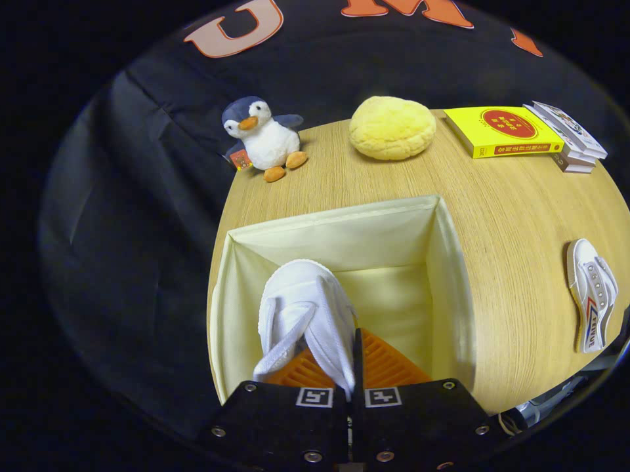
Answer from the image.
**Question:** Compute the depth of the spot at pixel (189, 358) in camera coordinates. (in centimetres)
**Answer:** Around 54.5 centimetres.

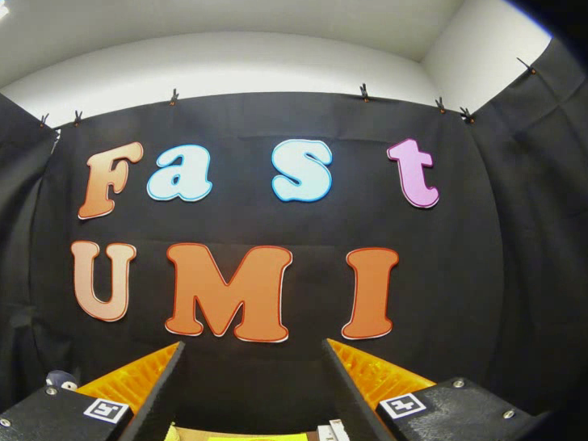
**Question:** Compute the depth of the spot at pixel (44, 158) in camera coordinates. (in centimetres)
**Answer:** Around 83.4 centimetres.

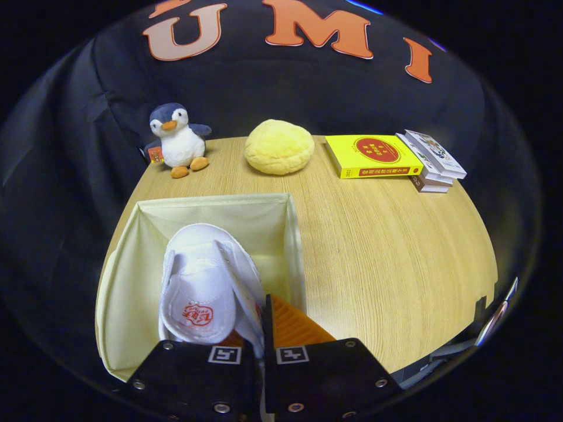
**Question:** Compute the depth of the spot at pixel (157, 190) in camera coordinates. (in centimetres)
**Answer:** Around 42.9 centimetres.

